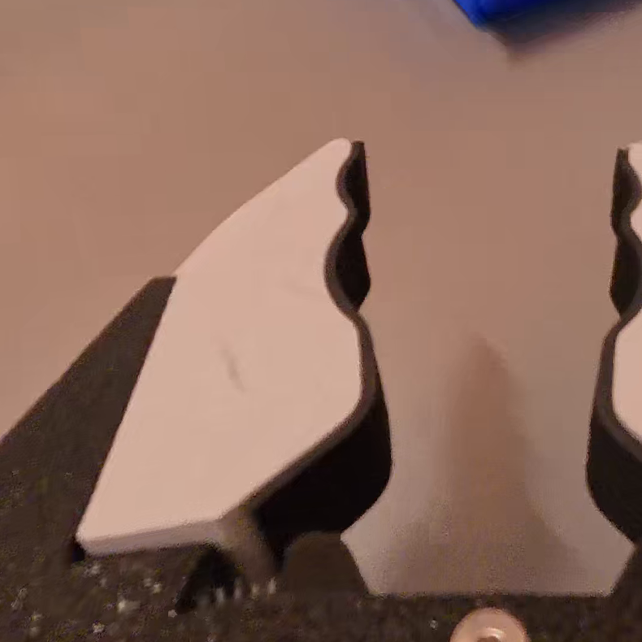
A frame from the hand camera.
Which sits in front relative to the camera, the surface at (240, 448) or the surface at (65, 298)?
The surface at (240, 448).
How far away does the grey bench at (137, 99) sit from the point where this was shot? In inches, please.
11.4 inches.
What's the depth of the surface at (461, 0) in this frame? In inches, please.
10.6 inches.
